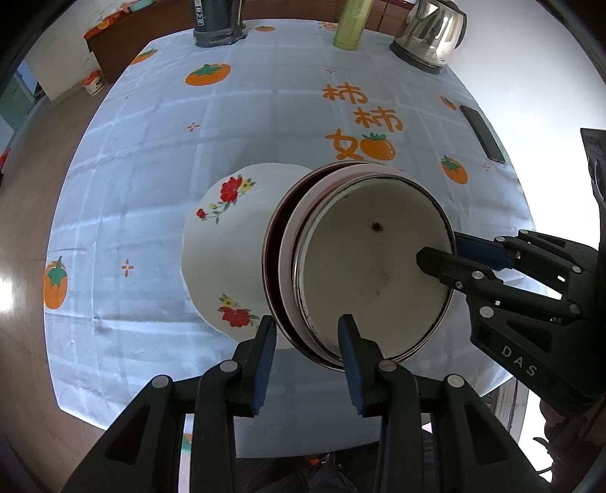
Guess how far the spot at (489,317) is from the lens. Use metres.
0.075 m.
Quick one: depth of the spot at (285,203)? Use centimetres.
11.7 cm.
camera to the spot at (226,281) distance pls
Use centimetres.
21.5 cm.
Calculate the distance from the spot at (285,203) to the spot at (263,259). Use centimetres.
3.1 cm.
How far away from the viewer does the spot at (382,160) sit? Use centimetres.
29.5 cm.
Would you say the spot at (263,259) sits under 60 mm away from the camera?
No.
